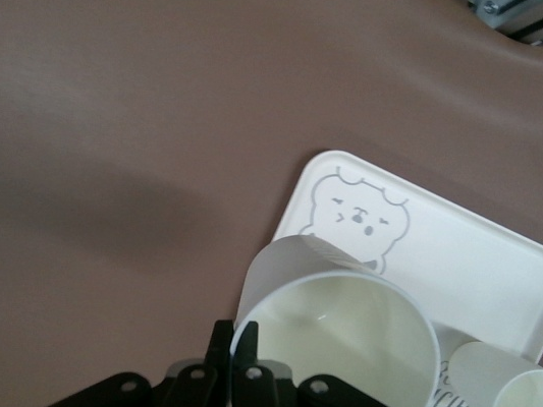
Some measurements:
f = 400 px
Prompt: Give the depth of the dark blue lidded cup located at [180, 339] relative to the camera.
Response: can't see any dark blue lidded cup

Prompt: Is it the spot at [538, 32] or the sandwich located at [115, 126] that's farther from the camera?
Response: no sandwich visible

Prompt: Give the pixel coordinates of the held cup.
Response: [338, 343]

